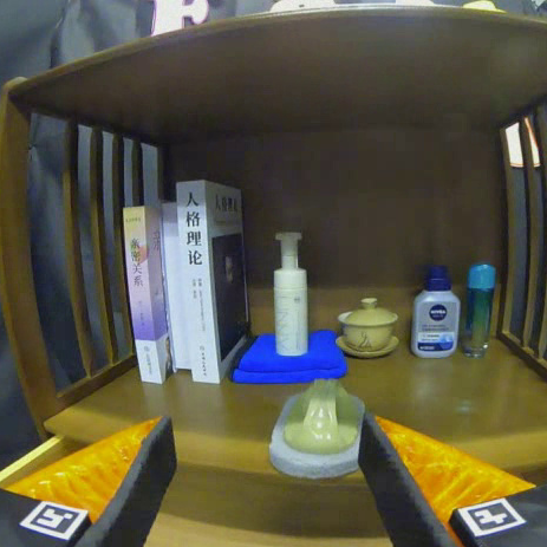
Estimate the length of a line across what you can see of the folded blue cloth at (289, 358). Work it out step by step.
True size ≈ 12.7 cm
Edge pixels: (238, 362), (342, 354)
Size in the image = sqrt((342 - 238)^2 + (362 - 354)^2) = 104 px
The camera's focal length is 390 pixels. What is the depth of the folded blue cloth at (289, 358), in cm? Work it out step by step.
Depth = focal length * true size / size in the image = 390 * 12.7 / 104 = 47.6 cm
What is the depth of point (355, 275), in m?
0.58
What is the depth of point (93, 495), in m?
0.08
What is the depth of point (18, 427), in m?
0.78
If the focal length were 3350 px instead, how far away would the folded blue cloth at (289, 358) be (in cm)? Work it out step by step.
Depth = focal length * true size / size in the image = 3350 * 12.7 / 104 = 409.1 cm
